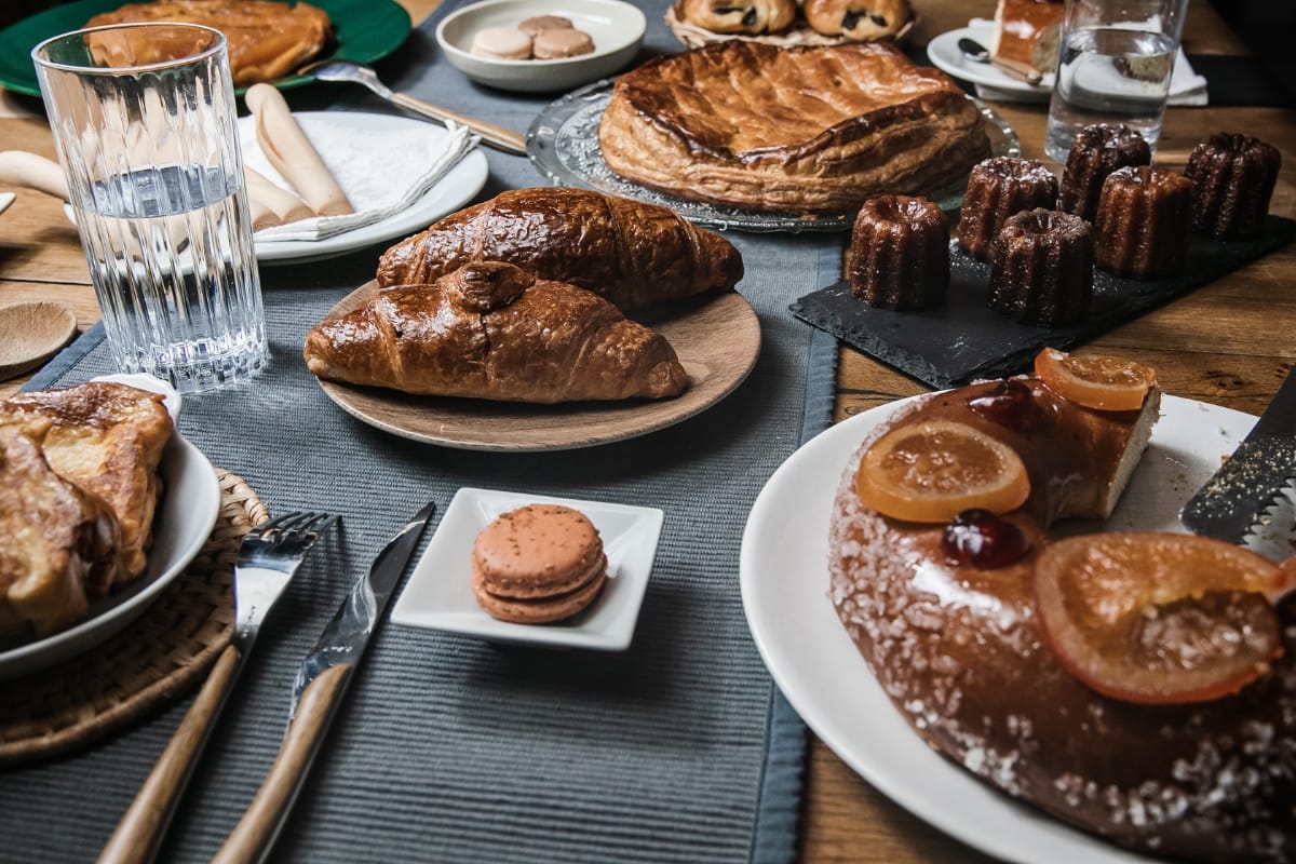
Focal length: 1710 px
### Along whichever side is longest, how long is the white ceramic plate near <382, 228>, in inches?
8.9in

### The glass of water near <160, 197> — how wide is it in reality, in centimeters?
7.9cm

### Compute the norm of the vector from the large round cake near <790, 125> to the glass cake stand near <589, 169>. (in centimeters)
12.0cm

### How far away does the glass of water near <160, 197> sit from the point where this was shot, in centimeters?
77.8cm

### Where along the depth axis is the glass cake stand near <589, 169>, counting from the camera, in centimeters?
99.5cm

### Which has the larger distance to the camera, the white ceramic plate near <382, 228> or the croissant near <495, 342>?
the white ceramic plate

